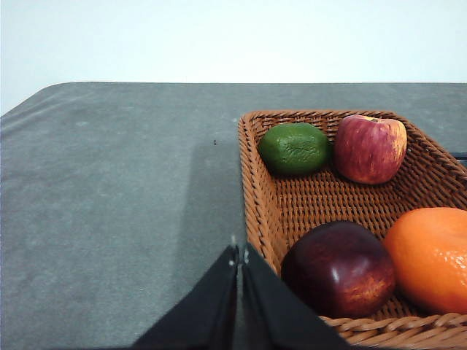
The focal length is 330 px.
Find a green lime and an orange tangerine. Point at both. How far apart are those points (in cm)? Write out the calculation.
Green lime: pixel (294, 147), depth ≈ 34.6 cm
Orange tangerine: pixel (430, 258), depth ≈ 20.5 cm
Offset across the image ≈ 10.1 cm
Depth offset = 34.6 − 20.5 = 14.1 cm
Distance = √(offset across the image² + depth offset²) = √(10.1² + 14.1²) = 17.3 cm
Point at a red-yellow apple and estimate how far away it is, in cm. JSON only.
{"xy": [371, 147], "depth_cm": 32.6}
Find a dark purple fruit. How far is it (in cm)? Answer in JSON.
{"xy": [339, 267], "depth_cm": 19.2}
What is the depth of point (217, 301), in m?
0.086
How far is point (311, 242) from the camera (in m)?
0.211
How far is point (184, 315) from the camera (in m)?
0.079
